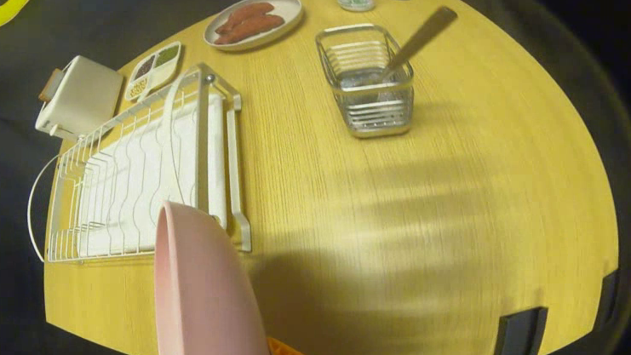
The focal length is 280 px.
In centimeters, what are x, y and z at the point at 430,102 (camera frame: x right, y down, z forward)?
(13.8, -10.5, 29.8)

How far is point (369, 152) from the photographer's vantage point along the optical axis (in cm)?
29.4

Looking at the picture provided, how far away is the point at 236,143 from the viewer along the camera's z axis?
1.111 feet

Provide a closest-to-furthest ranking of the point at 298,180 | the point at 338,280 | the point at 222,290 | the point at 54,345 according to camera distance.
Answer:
1. the point at 222,290
2. the point at 338,280
3. the point at 298,180
4. the point at 54,345

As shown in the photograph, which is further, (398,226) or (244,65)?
(244,65)

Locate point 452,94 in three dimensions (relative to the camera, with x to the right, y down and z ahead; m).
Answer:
(0.170, -0.122, 0.294)

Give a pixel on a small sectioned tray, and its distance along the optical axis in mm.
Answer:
(154,71), 481 mm

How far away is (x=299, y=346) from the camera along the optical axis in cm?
22.7

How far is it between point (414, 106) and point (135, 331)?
508 mm

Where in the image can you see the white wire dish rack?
(130,170)

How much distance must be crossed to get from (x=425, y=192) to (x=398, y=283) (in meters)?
0.10

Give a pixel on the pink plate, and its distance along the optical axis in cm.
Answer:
[211,340], 6.3 cm

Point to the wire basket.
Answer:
[366, 79]

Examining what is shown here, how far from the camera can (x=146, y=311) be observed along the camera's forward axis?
0.955ft

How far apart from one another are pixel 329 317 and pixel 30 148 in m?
1.12

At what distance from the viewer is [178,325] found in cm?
6.2

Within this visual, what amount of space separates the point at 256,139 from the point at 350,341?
286 mm

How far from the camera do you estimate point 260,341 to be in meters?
0.07

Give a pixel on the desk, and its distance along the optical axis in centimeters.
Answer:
[420,197], 26.0 centimeters

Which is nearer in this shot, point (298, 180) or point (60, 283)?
point (298, 180)

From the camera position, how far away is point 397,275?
235mm

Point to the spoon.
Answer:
(418,42)

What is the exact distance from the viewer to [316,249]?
10.56 inches
